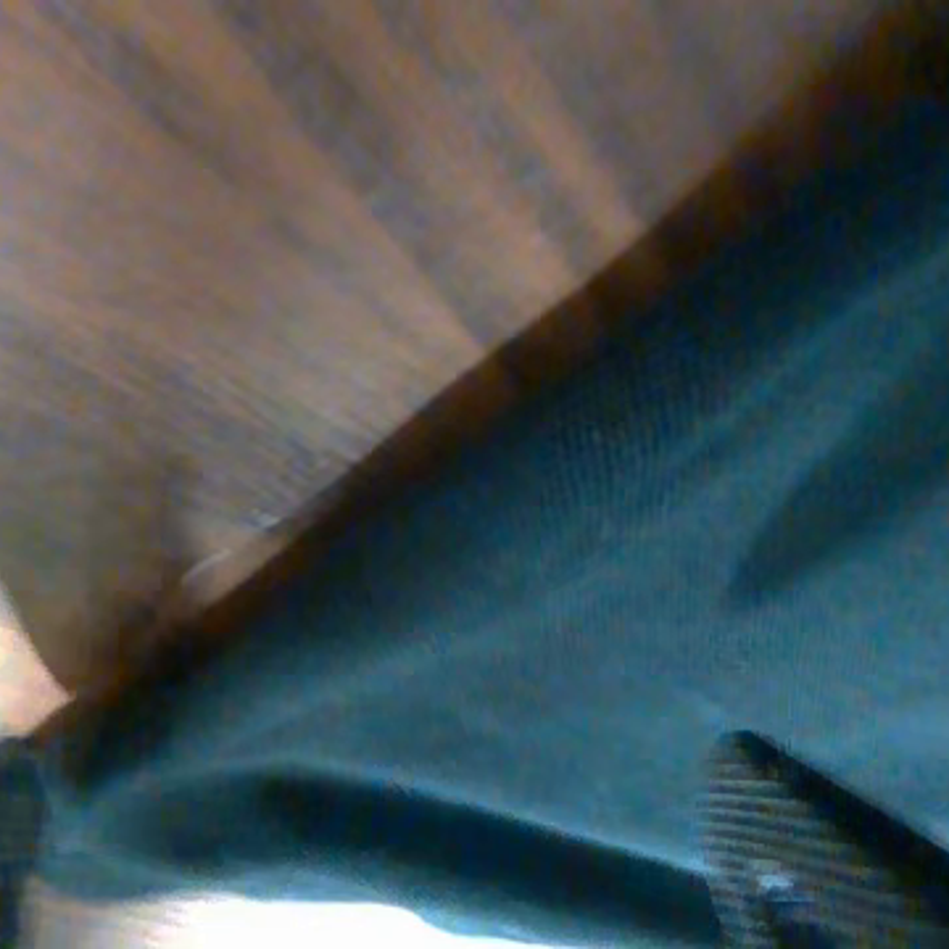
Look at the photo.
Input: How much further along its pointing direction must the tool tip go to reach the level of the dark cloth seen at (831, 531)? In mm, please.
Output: 13 millimetres
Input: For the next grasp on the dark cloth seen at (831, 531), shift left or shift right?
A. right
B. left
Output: A.
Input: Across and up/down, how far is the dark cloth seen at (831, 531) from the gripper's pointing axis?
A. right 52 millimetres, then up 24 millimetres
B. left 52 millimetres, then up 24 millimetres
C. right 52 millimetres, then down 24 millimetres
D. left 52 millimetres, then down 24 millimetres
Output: A.
